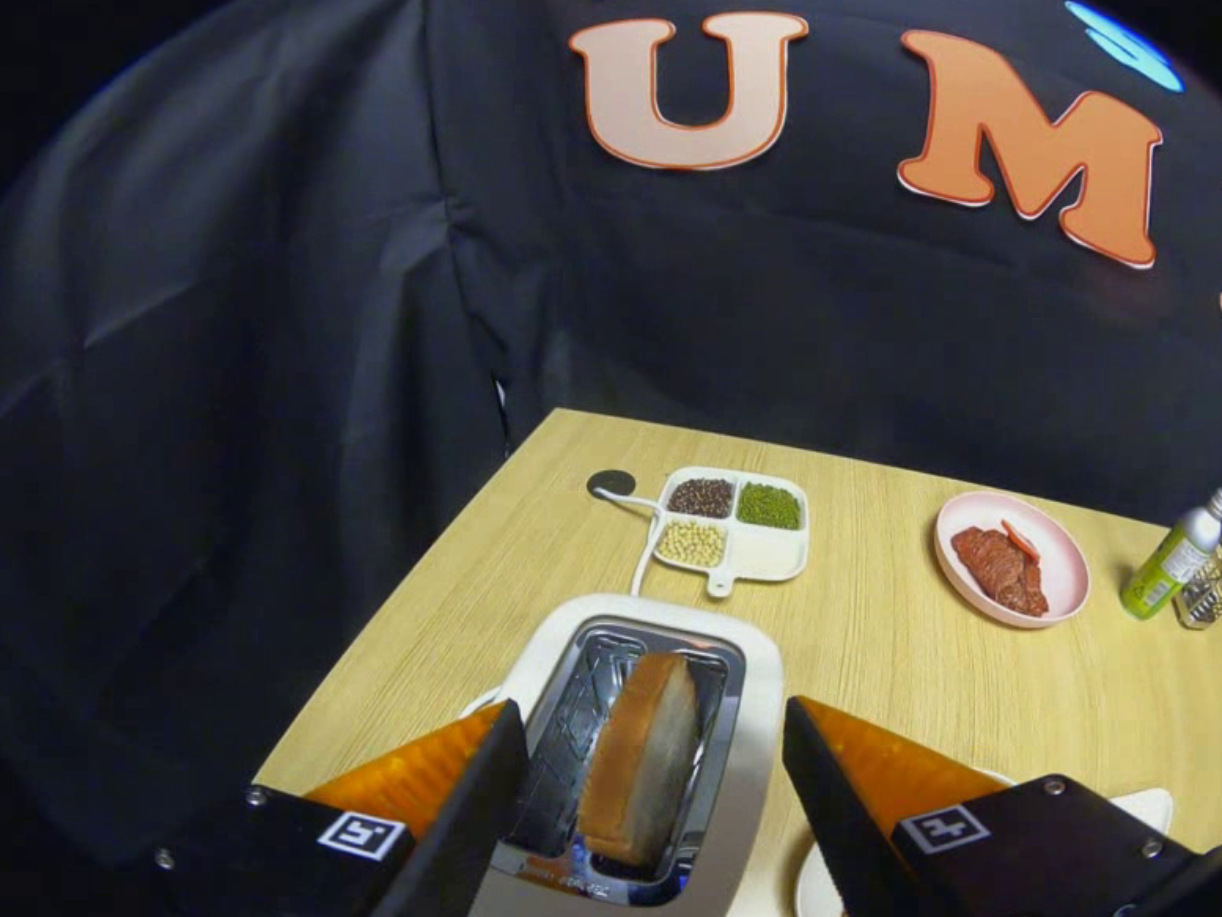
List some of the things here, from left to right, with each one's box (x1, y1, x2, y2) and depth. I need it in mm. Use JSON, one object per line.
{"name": "bread slice", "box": [577, 653, 698, 868], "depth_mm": 134}
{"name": "white divided tray", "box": [654, 466, 810, 598], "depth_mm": 479}
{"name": "pink bowl", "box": [934, 491, 1090, 629], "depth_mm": 456}

